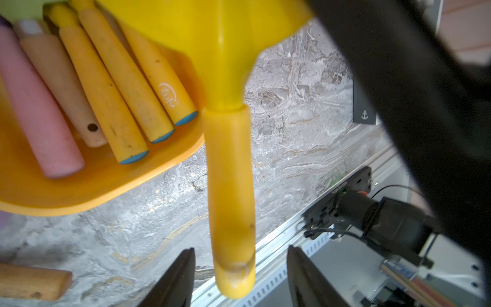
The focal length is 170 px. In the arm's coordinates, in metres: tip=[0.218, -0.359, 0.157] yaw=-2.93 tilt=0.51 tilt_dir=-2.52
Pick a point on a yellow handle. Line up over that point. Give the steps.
Yellow handle: pixel (147, 110)
Spot straight below the gripper: (241, 254)
Error right in the picture ≈ -0.037 m
Error up in the picture ≈ 0.071 m
Picture right, in the arm's axes = (cos(yaw), sin(yaw)) = (cos(-2.93), sin(-2.93)) = (-0.978, -0.210)
Picture up, in the arm's axes = (-sin(yaw), cos(yaw)) = (0.210, -0.978)
Move = error right * picture right + error up * picture up = -0.037 * (-0.978, -0.210) + 0.071 * (0.210, -0.978) = (0.051, -0.062) m
New position = tip + move = (0.218, -0.359) + (0.051, -0.062) = (0.269, -0.421) m
Distance to move = sqrt(0.051^2 + (-0.062)^2) = 0.080 m
Lined up already (within 0.02 m)? 0.080 >= 0.02, so no
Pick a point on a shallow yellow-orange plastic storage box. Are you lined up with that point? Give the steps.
Shallow yellow-orange plastic storage box: pixel (103, 172)
Spot straight below the gripper: (241, 254)
Error right in the picture ≈ -0.081 m
Error up in the picture ≈ 0.020 m
Picture right, in the arm's axes = (cos(yaw), sin(yaw)) = (cos(-2.93), sin(-2.93)) = (-0.978, -0.210)
Picture up, in the arm's axes = (-sin(yaw), cos(yaw)) = (0.210, -0.978)
Move = error right * picture right + error up * picture up = -0.081 * (-0.978, -0.210) + 0.020 * (0.210, -0.978) = (0.083, -0.003) m
New position = tip + move = (0.218, -0.359) + (0.083, -0.003) = (0.301, -0.362) m
Distance to move = sqrt(0.083^2 + (-0.003)^2) = 0.083 m
Lined up (within 0.02 m)? 0.083 >= 0.02, so no
